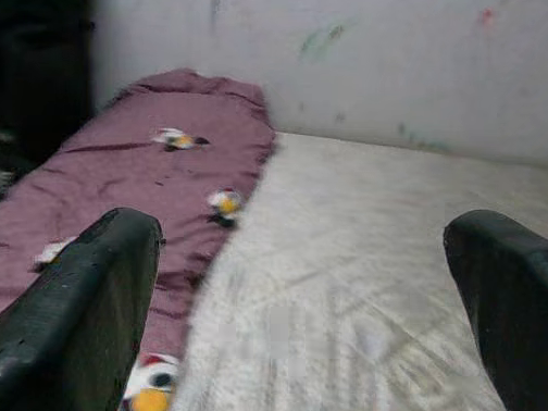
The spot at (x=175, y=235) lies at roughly 78 cm from the camera.
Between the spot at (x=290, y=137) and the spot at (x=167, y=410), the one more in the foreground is the spot at (x=167, y=410).
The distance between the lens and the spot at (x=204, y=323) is 64 cm.
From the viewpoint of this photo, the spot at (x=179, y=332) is 60 cm away.
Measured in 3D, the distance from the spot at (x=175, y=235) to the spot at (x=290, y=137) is 62 cm.
